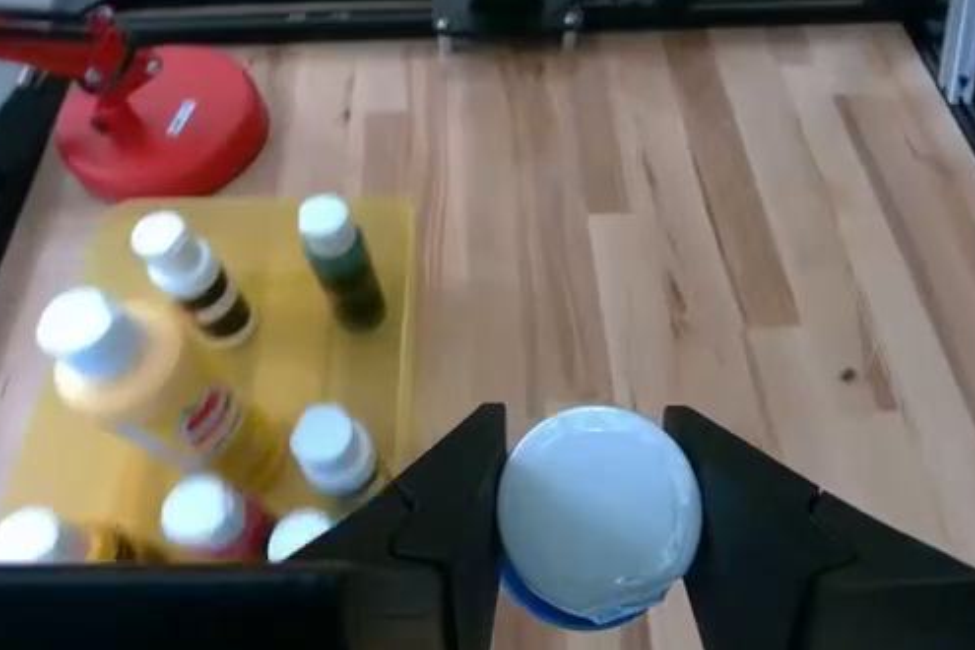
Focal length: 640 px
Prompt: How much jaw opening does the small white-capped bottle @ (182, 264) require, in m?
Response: 0.031 metres

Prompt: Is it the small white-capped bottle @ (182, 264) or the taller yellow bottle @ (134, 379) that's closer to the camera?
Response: the taller yellow bottle

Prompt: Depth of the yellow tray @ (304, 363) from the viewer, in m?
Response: 0.406 metres

